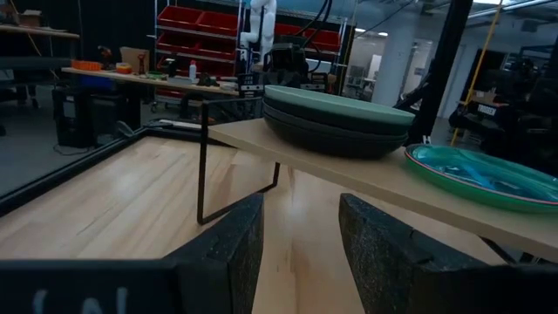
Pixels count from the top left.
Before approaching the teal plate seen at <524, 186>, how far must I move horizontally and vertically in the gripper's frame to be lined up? Right 24.4 centimeters; down 7.0 centimeters
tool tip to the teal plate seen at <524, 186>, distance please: ~30.5 centimeters
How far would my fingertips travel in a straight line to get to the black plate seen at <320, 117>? ~20.7 centimeters
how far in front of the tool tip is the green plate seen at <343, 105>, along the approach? ~19.9 centimeters
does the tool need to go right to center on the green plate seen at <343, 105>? Yes
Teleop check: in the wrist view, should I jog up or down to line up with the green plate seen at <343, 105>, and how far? Up 0.8 centimeters
